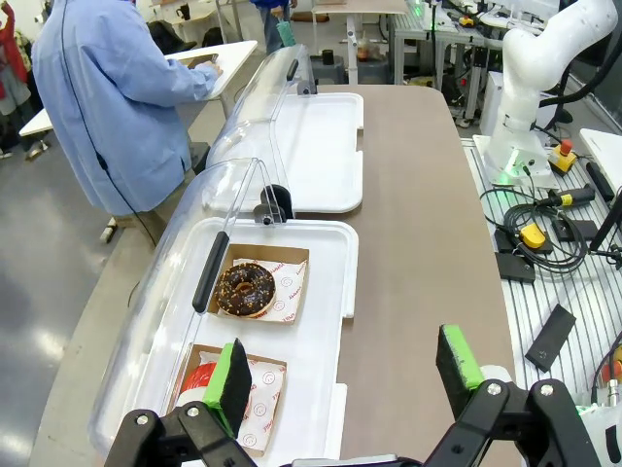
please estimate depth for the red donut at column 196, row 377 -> 42.7 cm
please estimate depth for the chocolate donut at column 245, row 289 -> 52.7 cm
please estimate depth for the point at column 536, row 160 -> 83.8 cm
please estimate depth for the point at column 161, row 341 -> 40.8 cm
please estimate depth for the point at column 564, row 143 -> 83.1 cm
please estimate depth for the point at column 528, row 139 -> 80.0 cm
